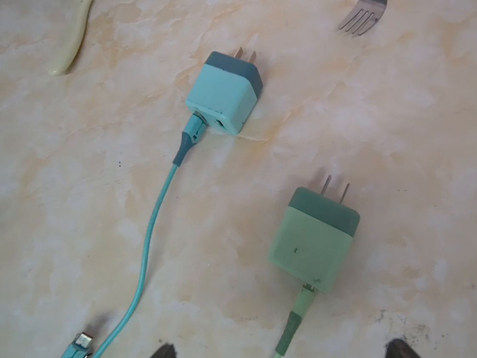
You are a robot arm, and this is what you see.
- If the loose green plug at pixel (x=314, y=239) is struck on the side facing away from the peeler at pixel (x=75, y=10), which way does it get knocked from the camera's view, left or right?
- Left
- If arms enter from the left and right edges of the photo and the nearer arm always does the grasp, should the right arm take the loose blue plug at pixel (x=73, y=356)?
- No
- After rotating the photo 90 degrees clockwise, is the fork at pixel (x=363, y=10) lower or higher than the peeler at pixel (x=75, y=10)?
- Lower
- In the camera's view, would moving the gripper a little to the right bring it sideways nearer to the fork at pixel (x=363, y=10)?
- Yes
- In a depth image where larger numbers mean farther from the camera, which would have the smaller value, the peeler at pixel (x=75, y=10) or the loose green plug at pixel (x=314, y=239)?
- The loose green plug
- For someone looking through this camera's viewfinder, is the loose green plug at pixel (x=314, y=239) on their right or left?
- Right
